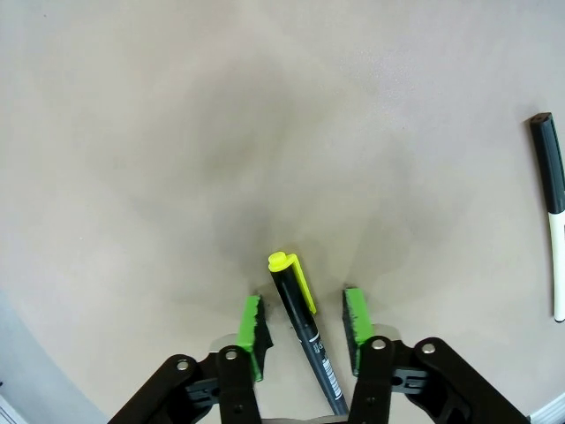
- Relative to the point at (304, 193), how far back does the point at (326, 345) sit (mm)? Tell me briefly.
- Approximately 26 mm.
- What's the distance between the point at (326, 345) and the point at (235, 223) (mm)? Tell me briefly.
- About 84 mm apart.
- Which is closer to the camera if you compare the point at (21, 349) and the point at (235, 223)? Answer in a sentence.
- That's the point at (235, 223).
- How far is the point at (246, 207) from me, looking through this camera (mm)? Tell me briefly.
- 144 mm.
- Give the depth of the point at (161, 105) relative to the camera. I need it in mm. Answer in a sentence.
- I'd say 132 mm.
- From the camera, how far is the point at (229, 291) (mm)? Tell me briefly.
- Depth: 159 mm.
